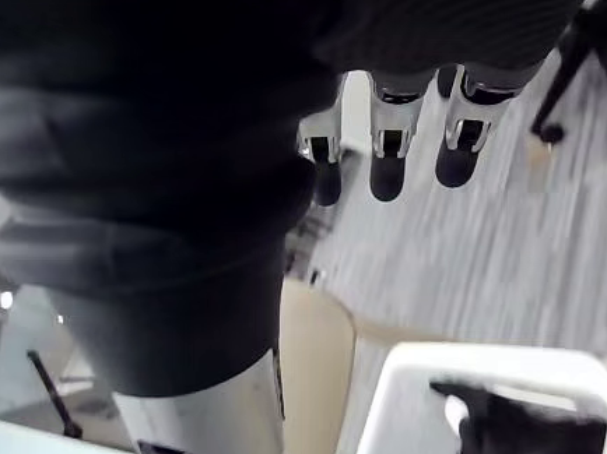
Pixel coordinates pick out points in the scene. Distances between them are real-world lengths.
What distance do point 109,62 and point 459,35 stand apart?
56 mm

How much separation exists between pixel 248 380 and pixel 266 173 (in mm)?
37

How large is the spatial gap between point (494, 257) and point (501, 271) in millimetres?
72

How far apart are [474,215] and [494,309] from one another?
415mm

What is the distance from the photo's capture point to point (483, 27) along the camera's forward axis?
0.073 metres

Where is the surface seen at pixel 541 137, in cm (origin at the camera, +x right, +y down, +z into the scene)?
(70.8, -26.4, 124.2)

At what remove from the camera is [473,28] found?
2.87 inches

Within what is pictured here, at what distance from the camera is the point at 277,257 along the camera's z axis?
6.9 cm

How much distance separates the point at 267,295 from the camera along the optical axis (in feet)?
0.229

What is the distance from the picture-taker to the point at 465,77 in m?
0.132

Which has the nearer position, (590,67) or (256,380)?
(256,380)

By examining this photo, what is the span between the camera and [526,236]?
1139 mm

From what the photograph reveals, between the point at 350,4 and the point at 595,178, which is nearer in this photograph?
the point at 350,4

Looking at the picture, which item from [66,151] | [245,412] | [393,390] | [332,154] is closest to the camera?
[66,151]

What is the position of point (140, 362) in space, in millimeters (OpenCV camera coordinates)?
(-25, 21, 64)

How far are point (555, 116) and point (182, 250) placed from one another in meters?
1.417

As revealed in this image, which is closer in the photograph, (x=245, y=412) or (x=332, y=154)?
(x=245, y=412)

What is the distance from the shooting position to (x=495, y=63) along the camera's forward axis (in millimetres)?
85

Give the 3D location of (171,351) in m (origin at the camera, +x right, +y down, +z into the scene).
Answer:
(-0.020, 0.019, 0.063)

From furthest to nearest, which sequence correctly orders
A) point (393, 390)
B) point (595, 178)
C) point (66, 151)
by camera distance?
point (595, 178) > point (393, 390) > point (66, 151)

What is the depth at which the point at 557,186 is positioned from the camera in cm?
108.9

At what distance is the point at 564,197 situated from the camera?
1048mm

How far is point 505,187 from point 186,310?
4.738ft
